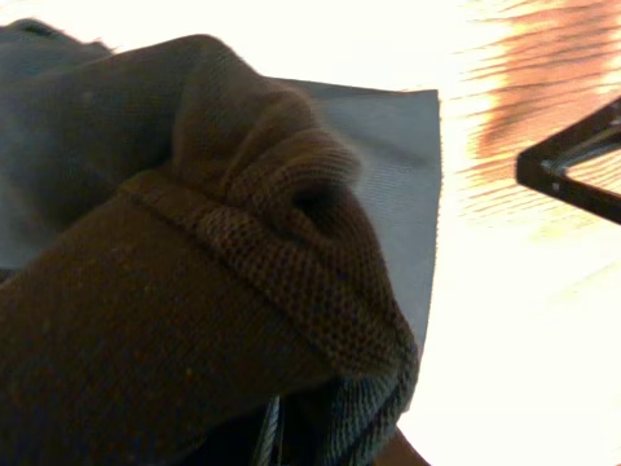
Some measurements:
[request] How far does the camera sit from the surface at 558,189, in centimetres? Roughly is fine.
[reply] Around 18 centimetres
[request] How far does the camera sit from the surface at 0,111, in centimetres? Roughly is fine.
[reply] Around 15 centimetres
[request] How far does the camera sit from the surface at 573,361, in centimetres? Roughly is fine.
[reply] Around 29 centimetres
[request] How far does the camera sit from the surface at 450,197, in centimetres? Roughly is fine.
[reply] Around 23 centimetres
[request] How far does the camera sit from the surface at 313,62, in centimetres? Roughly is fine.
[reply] Around 20 centimetres
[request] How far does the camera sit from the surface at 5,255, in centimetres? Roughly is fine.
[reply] Around 17 centimetres
